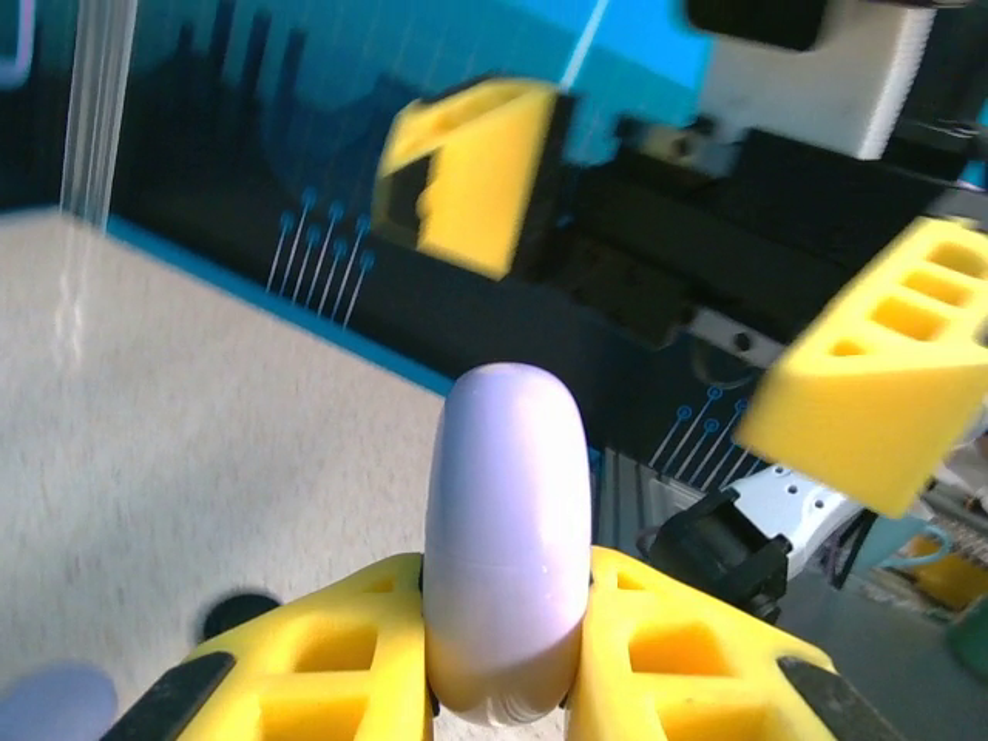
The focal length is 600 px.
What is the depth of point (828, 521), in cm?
40.1
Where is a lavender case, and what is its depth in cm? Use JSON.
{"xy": [507, 541], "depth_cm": 6.4}
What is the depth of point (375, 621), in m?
0.07
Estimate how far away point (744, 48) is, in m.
0.17
